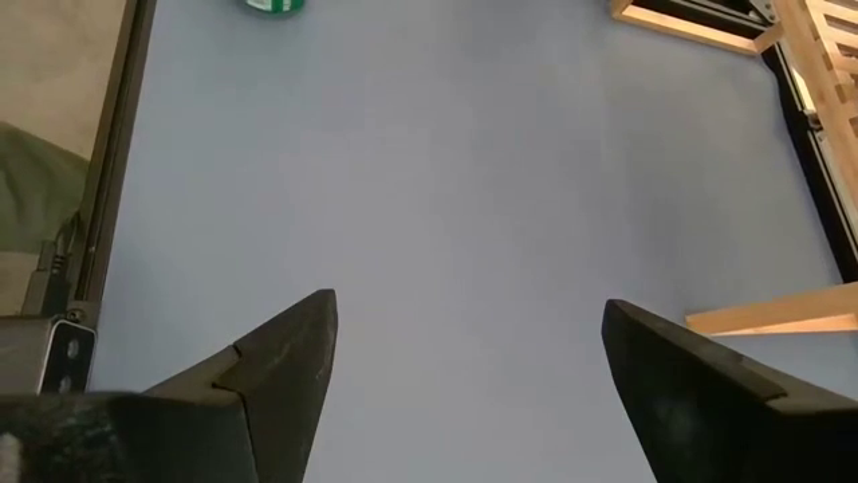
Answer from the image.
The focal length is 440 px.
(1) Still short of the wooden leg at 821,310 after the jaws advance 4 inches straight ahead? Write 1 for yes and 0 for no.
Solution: 1
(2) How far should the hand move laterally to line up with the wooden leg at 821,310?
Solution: Maybe 10.3 inches to the right.
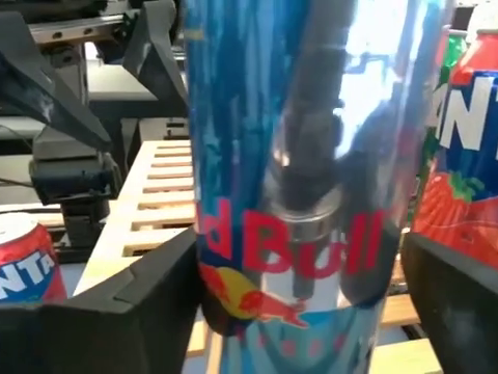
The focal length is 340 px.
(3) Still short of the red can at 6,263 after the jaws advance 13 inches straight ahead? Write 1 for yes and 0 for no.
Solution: 0
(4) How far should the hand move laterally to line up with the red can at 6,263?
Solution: Maybe 9.2 inches to the left.
